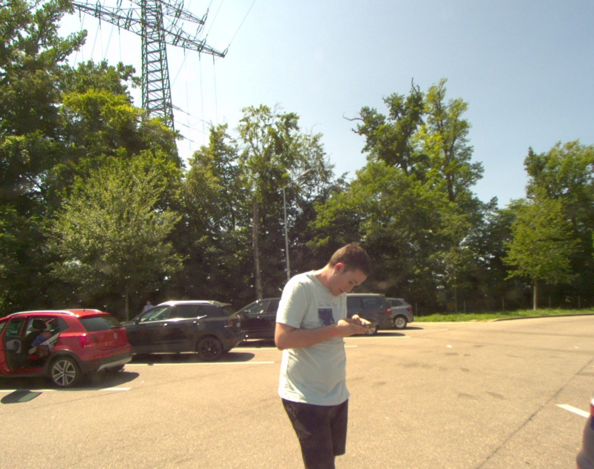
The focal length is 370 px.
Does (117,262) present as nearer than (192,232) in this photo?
Yes

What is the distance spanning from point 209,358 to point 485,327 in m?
14.3

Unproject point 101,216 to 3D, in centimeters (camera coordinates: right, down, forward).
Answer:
(-865, -74, 1638)

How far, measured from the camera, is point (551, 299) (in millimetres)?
36181

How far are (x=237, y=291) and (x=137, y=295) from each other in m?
6.61

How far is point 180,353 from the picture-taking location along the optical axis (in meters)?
9.00

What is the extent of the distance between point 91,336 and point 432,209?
28366 mm

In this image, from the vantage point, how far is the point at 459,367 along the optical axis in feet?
26.5

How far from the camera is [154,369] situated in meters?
8.86

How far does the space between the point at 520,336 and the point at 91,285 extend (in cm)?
1856

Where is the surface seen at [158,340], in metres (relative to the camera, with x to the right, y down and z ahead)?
(-3.59, 2.71, 9.03)

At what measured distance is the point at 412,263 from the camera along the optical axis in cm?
2670

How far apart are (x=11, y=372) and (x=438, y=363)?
9.00m

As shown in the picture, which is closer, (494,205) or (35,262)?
(35,262)

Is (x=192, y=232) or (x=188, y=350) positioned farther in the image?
(x=192, y=232)

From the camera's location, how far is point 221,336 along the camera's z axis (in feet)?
29.8

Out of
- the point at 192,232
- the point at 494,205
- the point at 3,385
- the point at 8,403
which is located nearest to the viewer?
the point at 8,403

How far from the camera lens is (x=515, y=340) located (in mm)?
12673

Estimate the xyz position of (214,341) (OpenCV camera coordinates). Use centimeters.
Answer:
(-221, 283, 934)

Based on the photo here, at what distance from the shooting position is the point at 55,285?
19.9m

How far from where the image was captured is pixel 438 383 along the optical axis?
6.60 meters

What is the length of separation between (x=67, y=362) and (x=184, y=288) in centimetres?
1638

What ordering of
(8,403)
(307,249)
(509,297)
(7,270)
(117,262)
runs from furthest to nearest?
(509,297), (307,249), (7,270), (117,262), (8,403)
